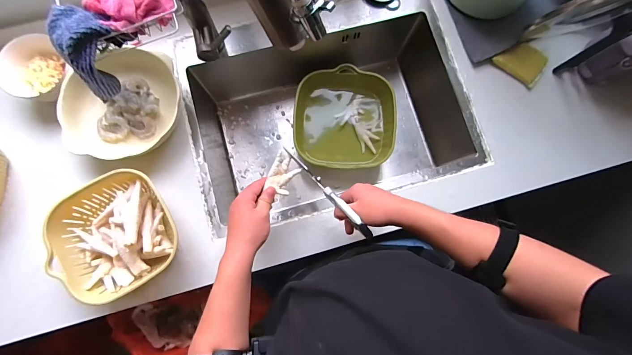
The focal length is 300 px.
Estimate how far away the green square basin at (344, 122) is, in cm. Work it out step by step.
Edge pixels: (293, 115), (397, 115)
Physical span ≈ 26.4 cm
Span in pixels = 397 − 293 = 104 px
Distance = focal length × physical span ÷ span in pixels = 300 × 26.4 ÷ 104 = 76.2 cm
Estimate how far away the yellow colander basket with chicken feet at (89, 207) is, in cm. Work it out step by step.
Edge pixels: (46, 274), (164, 201)
Physical span ≈ 24.9 cm
Span in pixels = √((164 − 46)² + (274 − 201)²) = 139 px
Distance = focal length × physical span ÷ span in pixels = 300 × 24.9 ÷ 139 = 53.7 cm
